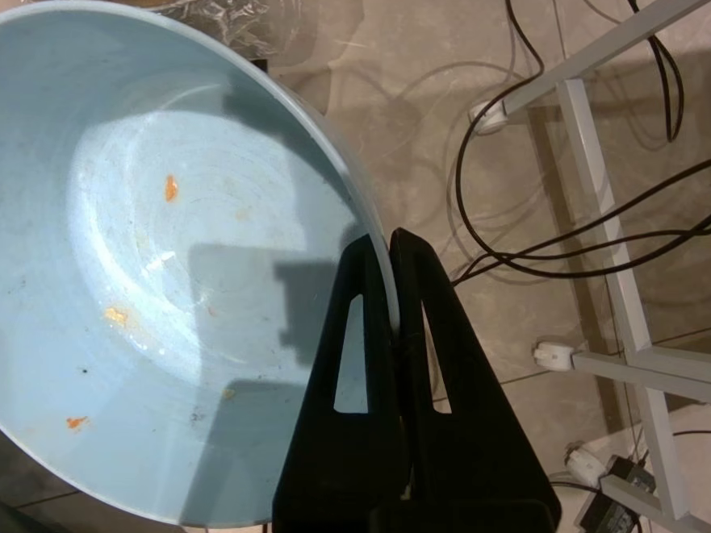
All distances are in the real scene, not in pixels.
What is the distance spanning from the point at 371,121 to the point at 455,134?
11.9 cm

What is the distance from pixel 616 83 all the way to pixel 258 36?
60.0 centimetres

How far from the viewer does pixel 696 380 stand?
504 mm

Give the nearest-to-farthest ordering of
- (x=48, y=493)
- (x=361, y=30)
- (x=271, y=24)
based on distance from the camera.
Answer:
(x=271, y=24), (x=48, y=493), (x=361, y=30)

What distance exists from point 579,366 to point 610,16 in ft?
1.690

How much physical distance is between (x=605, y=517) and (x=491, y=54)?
660 mm

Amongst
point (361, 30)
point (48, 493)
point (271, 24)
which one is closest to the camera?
point (271, 24)

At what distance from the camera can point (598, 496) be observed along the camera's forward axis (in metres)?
0.738

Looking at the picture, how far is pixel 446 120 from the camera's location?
0.706 metres

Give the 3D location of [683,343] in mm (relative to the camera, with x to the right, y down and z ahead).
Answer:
(502, 117, 801)

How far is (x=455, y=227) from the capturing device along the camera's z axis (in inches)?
27.75

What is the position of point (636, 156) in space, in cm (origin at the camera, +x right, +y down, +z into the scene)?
(41.9, -16.4, 78.4)

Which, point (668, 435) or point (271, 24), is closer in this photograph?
point (271, 24)

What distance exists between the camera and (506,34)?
73.1cm

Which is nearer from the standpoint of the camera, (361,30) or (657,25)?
(657,25)

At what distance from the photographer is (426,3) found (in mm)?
703

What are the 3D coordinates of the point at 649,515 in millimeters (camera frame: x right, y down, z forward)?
(357, 303, 634)

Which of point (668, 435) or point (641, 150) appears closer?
point (668, 435)

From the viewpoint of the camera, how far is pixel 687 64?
809 millimetres

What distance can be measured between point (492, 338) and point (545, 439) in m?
0.168

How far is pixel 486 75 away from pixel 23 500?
777 millimetres

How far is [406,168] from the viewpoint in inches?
27.14

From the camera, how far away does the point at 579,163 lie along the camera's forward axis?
61.7cm
